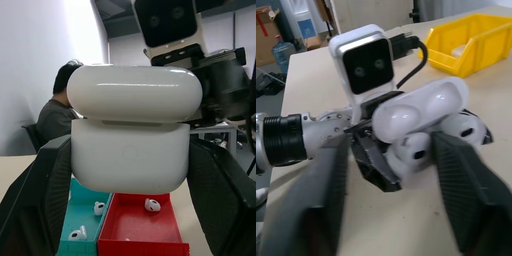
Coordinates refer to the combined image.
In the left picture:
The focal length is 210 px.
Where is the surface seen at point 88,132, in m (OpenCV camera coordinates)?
(-0.017, 0.002, 0.087)

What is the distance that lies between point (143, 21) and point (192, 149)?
0.101 meters

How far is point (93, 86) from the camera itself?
7.7cm

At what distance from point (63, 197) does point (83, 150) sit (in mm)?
20

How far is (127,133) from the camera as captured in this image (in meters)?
0.086

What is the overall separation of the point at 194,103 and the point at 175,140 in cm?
1.6

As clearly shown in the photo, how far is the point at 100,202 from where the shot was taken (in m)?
0.339

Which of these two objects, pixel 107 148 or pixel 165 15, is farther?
pixel 165 15

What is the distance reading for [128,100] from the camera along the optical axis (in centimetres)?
7.7

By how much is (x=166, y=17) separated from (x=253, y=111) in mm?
209

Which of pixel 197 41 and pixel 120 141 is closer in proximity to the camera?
pixel 120 141

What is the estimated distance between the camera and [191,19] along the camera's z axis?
14.8 cm

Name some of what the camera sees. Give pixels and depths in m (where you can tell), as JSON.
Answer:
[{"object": "shallow red tray", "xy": [139, 232]}, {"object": "teal tray", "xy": [82, 213]}, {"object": "white case", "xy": [130, 133], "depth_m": 0.086}]

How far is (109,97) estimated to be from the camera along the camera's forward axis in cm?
7.7

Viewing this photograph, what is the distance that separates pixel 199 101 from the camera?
8.3 centimetres

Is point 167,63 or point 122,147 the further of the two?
point 167,63

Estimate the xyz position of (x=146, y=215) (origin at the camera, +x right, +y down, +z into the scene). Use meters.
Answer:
(0.026, 0.125, 0.302)

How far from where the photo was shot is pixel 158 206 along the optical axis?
0.306 m
